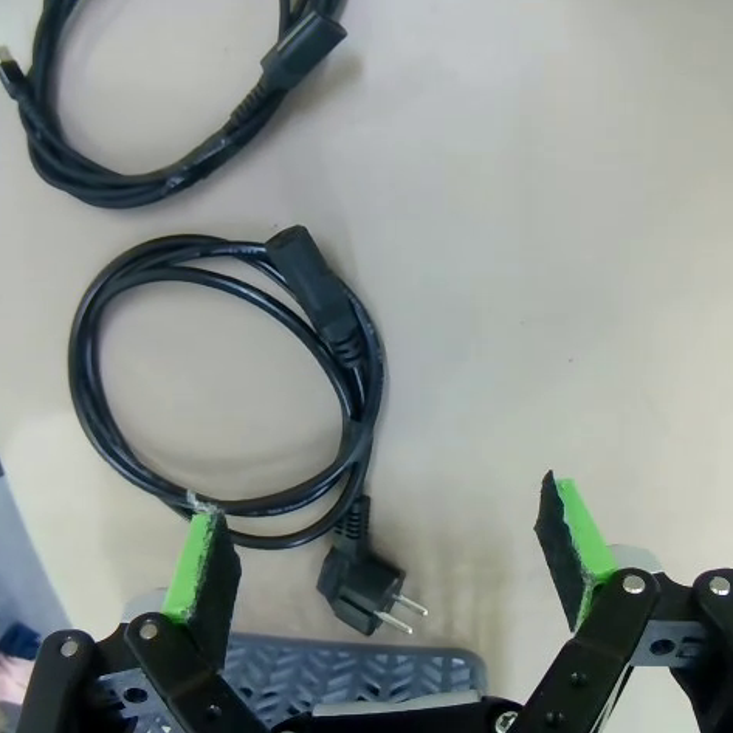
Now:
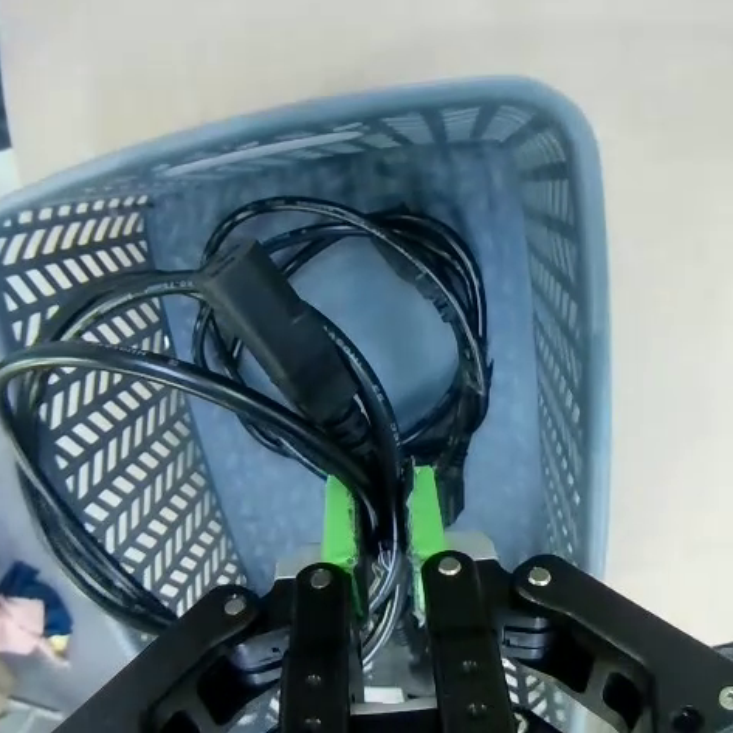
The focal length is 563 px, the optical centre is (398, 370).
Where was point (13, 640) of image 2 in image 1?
[10, 693]
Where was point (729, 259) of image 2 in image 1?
[652, 711]
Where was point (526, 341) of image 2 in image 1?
out of view
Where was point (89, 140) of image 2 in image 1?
[105, 564]
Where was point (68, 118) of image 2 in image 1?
[82, 539]
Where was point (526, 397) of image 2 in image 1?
out of view
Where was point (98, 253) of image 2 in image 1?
hidden
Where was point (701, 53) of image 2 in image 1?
hidden
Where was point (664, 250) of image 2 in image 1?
hidden
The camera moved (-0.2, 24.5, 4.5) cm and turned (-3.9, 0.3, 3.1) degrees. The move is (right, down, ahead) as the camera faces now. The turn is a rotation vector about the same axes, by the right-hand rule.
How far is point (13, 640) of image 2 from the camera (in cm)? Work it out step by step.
In image 1: (10, 693)
Lens distortion: too large to triangulate
Depth by eye ≈ 179.1 cm
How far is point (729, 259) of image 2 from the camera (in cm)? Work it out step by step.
In image 1: (652, 711)
Lens distortion: too large to triangulate
Depth by eye ≈ 25.6 cm
